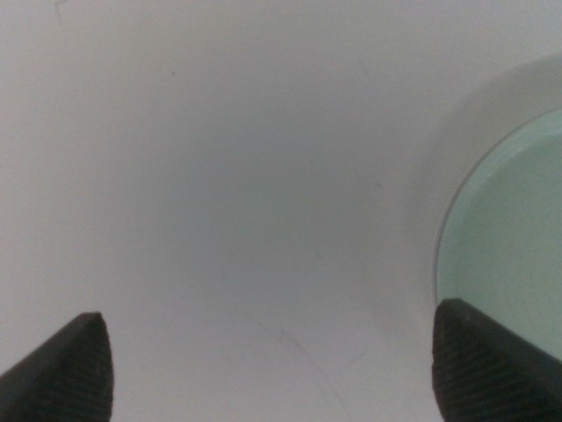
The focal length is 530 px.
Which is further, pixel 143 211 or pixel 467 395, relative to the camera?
pixel 143 211

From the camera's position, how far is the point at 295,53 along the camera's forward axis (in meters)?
0.287

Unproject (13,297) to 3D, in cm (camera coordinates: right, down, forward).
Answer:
(-14.2, 4.6, 27.8)

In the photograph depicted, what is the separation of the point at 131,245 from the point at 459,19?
0.703 ft

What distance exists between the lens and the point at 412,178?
0.288 meters

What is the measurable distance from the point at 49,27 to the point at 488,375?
10.95 inches

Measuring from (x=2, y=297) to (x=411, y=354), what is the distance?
220 millimetres

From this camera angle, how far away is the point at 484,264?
0.997 ft

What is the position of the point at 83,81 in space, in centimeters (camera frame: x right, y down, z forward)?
(-10.6, -7.0, 28.3)

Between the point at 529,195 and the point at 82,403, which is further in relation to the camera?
the point at 529,195

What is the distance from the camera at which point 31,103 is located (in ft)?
0.923

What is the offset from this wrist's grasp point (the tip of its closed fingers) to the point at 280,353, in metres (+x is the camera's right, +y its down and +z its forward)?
(0.000, 0.046, 0.168)

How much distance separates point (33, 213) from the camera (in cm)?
28.0

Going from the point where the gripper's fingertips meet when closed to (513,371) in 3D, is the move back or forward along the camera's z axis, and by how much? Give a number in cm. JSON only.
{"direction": "back", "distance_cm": 3.2}

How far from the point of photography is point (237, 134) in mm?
285

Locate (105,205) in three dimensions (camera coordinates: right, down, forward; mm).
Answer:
(-94, -3, 282)

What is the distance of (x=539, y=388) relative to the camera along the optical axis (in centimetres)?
8.1

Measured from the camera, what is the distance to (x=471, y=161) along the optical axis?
0.287 meters

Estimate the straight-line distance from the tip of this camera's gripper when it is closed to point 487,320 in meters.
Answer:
0.044

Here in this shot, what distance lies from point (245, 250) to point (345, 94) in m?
0.100

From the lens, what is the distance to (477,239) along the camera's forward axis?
29.9cm

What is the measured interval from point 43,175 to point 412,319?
0.693ft

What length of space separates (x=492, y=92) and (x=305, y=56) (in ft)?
0.336

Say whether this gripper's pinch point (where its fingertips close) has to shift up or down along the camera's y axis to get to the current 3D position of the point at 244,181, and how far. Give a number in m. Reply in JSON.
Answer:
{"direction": "up", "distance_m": 0.047}
